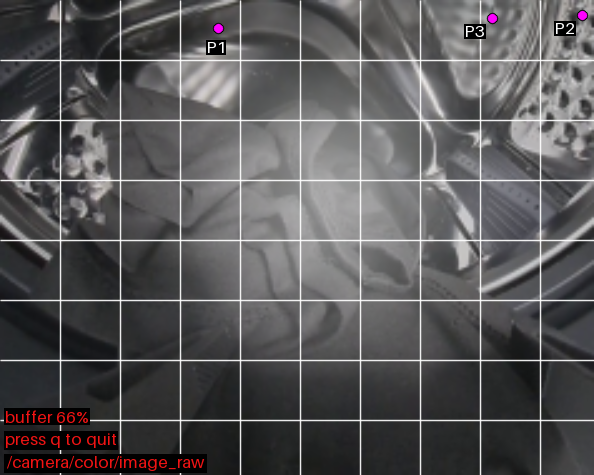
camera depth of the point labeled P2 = 13.8 centimeters
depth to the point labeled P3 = 20.5 centimeters
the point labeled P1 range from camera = 21.8 centimeters
